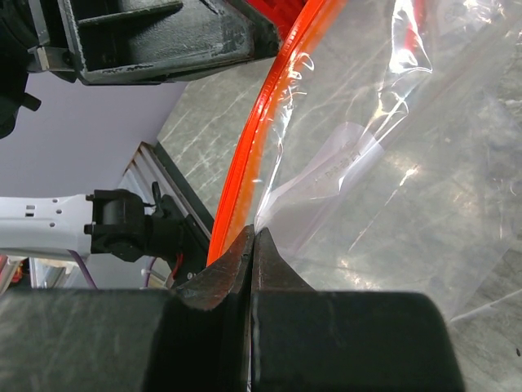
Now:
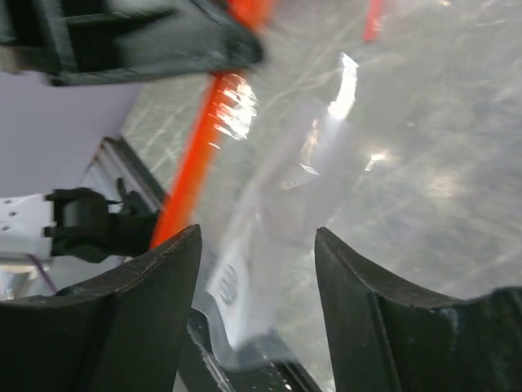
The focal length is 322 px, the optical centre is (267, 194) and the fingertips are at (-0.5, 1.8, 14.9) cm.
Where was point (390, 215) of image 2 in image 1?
[423, 230]
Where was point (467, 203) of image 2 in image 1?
[507, 223]
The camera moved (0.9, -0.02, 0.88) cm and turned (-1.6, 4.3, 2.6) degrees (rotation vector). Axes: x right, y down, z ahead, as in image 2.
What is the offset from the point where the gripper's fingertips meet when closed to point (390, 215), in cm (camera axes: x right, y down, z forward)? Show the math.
In image 1: (423, 230)
Lens distortion: small
Without the rotation = (423, 230) rotated by (1.6, -4.3, -2.6) degrees = (395, 214)
Shift in x = 395 - 390 = 5 px, too small to triangulate
Estimated depth ≈ 30.1 cm
Right of the camera = (x - centre x) · depth / focal length = (390 - 267) · 30.1 / 322 = 11.5 cm
Down from the camera = (y - centre y) · depth / focal length = (215 - 194) · 30.1 / 322 = 2.0 cm
Offset = (right, down, depth) - fingertips = (11.5, 2.0, 30.1) - (-0.5, 1.8, 14.9) = (12.0, 0.2, 15.2) cm
Between the fingers? no
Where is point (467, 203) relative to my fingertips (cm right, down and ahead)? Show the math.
In image 1: (507, 223)
Lens distortion: small
Without the rotation = (507, 223) rotated by (1.6, -4.3, -2.6) degrees = (472, 203)
Shift in x = 472 - 467 = 5 px, too small to triangulate
Estimated depth ≈ 26.5 cm
Right of the camera ≈ 16.7 cm
Down from the camera ≈ 0.8 cm
Offset = (right, down, depth) - fingertips = (16.7, 0.8, 26.5) - (-0.5, 1.8, 14.9) = (17.2, -1.0, 11.6) cm
Between the fingers? no
